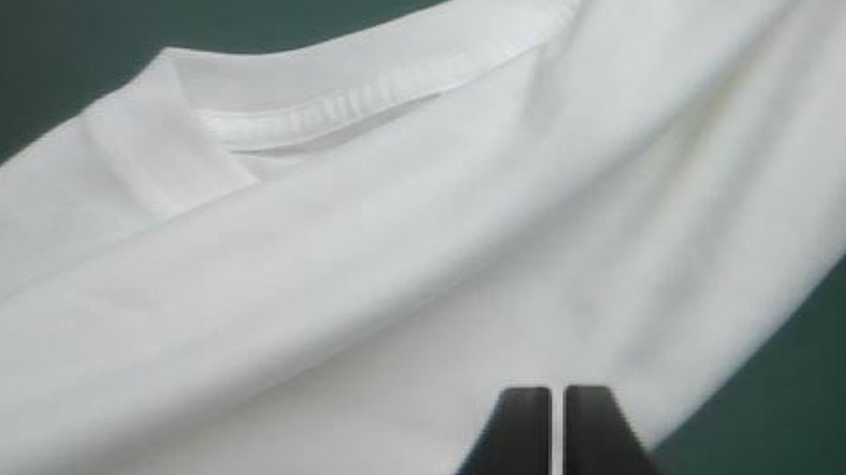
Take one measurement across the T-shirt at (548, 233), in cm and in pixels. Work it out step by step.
Real span ≈ 14.1 cm
Edge pixels: (424, 7), (660, 438)
Span in pixels = √((660 - 424)² + (438 - 7)²) = 491 px
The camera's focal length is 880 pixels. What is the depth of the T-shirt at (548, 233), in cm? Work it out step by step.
Distance = focal length · real span / span in pixels = 880 · 14.1 / 491 = 25.3 cm
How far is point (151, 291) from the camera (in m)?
0.222
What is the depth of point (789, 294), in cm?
25.9
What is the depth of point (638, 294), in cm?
25.4
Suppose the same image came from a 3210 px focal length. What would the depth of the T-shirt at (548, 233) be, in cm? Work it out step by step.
Distance = focal length · real span / span in pixels = 3210 · 14.1 / 491 = 92.2 cm
